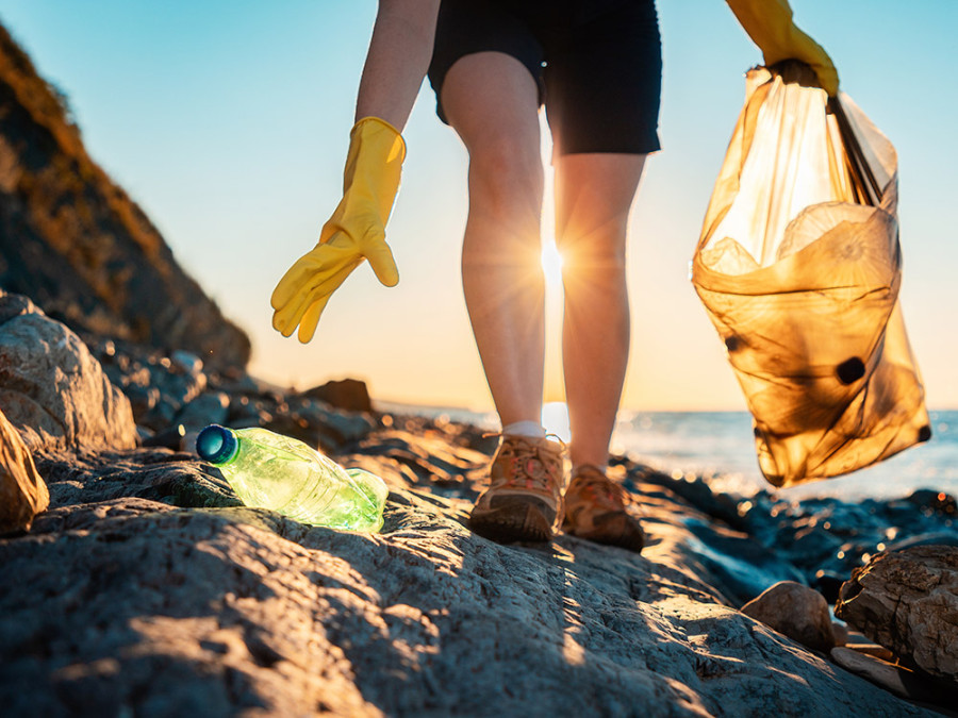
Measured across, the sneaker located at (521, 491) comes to 0.09 meters.
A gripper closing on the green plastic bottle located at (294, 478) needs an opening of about 0.07 meters.
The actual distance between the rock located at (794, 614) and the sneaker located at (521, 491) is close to 0.33 meters.
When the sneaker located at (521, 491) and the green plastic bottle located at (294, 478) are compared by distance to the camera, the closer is the green plastic bottle.
